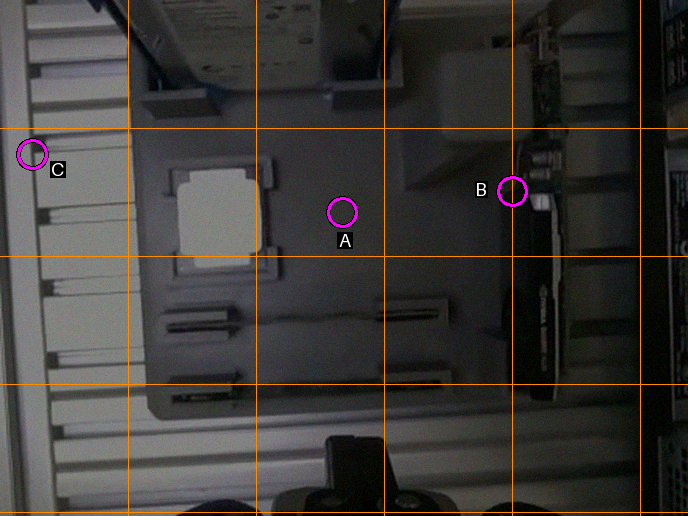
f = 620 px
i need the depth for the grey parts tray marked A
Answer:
I'd estimate 13.0 inches.
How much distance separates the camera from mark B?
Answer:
About 11.4 inches from the camera.
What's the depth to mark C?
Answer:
13.0 inches from the camera.
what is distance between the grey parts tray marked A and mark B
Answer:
Around 3.5 inches, point to point.
